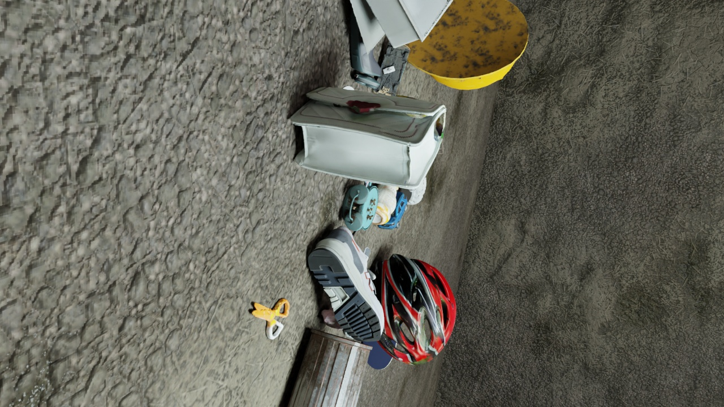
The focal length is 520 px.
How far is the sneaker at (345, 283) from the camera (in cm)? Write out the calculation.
Opposite edges: (326, 235), (379, 339)
Physical size across the line of sight ≈ 21.9 cm
Apparent size = √((379 − 326)² + (339 − 235)²) = 117 px
Depth = focal length × physical size ÷ apparent size = 520 × 21.9 ÷ 117 = 97.3 cm
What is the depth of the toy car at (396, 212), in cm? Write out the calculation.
Opposite edges: (404, 193), (384, 229)
Physical size across the line of sight ≈ 9.8 cm
Apparent size = √((404 − 384)² + (229 − 193)²) = 41 px
Depth = focal length × physical size ÷ apparent size = 520 × 9.8 ÷ 41 = 124.3 cm
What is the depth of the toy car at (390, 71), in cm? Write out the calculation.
Opposite edges: (386, 40), (375, 91)
Physical size across the line of sight ≈ 10.3 cm
Apparent size = √((386 − 375)² + (91 − 40)²) = 52 px
Depth = focal length × physical size ÷ apparent size = 520 × 10.3 ÷ 52 = 103.0 cm
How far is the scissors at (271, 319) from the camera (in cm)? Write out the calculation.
Opposite edges: (278, 299), (278, 336)
Physical size across the line of sight ≈ 5.6 cm
Apparent size = 336 − 299 = 37 px
Depth = focal length × physical size ÷ apparent size = 520 × 5.6 ÷ 37 = 78.7 cm
